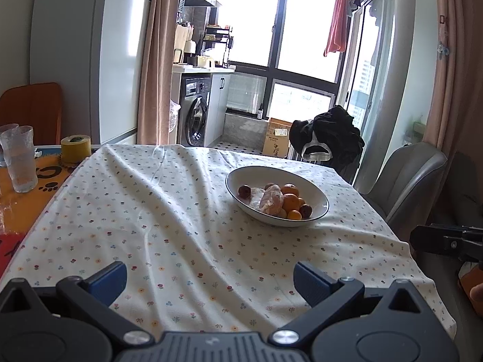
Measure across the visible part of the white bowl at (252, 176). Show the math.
True span: about 20.5 cm
Opposite edges: (225, 182), (326, 212)
Apparent span = sqrt((326 - 225)^2 + (212 - 182)^2) = 105 px
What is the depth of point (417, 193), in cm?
84.5
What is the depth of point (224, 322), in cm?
26.7
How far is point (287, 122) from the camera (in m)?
2.738
